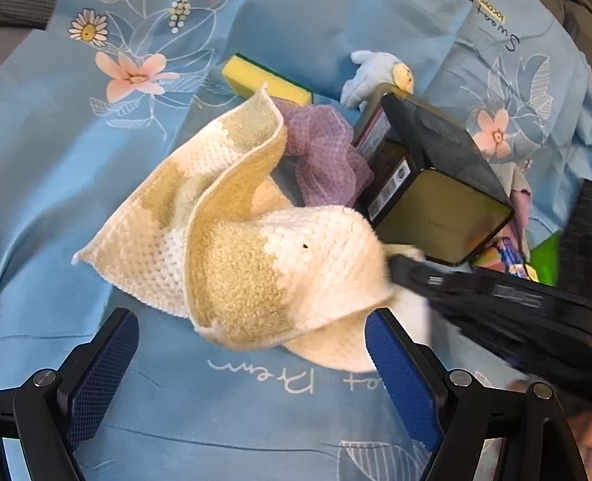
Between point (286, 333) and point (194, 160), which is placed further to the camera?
point (194, 160)

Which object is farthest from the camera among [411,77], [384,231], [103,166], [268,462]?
[411,77]

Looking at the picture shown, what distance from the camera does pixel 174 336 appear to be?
0.543ft

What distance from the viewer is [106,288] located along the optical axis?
15.8 cm

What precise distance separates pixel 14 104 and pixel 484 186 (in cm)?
41.3

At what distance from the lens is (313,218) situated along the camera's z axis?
17.7 cm

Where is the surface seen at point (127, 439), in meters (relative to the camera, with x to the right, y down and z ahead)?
(-0.080, 0.102, 0.124)

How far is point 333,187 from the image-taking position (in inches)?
9.16

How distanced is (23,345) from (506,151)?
1.922ft

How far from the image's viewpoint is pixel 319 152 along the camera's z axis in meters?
0.223

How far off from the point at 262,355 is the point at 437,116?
0.276 meters

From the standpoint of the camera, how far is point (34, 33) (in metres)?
0.204

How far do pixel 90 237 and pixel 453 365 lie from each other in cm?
28.7

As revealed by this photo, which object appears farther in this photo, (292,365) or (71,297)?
(292,365)

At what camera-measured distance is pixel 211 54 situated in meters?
0.349

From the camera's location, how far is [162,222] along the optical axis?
0.177 meters

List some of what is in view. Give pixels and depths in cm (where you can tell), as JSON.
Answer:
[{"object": "purple mesh puff", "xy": [324, 157]}, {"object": "dark open box", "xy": [440, 178], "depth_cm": 21.8}, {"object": "yellow sponge", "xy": [272, 82]}, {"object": "small blue plush toy", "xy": [382, 73], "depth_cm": 29.8}]

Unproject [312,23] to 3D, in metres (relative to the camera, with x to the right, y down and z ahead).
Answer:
(0.028, -0.258, 0.326)
